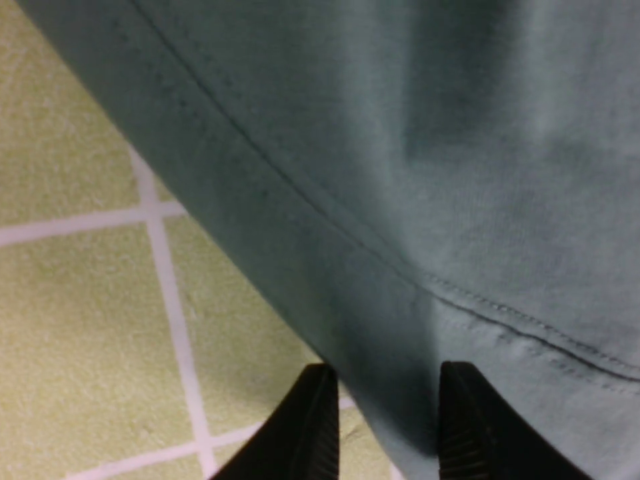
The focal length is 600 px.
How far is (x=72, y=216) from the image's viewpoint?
0.101m

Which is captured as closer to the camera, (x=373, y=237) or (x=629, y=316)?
(x=373, y=237)

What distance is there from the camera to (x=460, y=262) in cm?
12.5

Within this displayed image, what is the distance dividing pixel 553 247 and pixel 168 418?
0.286 ft

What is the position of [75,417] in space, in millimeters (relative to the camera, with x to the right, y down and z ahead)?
(-43, 32, 112)

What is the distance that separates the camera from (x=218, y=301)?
0.112 m

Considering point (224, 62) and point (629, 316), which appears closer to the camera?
point (224, 62)

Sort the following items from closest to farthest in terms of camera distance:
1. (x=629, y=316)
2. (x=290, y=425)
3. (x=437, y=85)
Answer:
1. (x=290, y=425)
2. (x=437, y=85)
3. (x=629, y=316)

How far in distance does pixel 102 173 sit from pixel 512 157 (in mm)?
76

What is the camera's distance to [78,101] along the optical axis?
9.6 centimetres

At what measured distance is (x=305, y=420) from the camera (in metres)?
0.091

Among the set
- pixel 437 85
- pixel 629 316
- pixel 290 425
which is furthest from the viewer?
pixel 629 316

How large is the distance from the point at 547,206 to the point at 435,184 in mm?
28

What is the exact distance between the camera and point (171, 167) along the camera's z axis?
0.102 m

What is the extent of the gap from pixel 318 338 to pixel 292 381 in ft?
0.036

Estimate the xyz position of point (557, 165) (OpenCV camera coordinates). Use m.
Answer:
(0.050, -0.016, 0.124)

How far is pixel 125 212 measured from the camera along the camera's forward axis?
4.05 inches

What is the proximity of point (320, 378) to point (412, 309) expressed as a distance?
28 millimetres

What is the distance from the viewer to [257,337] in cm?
11.7

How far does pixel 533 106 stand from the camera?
11.8cm

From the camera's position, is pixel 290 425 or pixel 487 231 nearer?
pixel 290 425

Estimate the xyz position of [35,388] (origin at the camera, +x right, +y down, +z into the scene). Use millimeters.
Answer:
(-49, 25, 108)

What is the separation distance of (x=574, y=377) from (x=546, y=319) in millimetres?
21
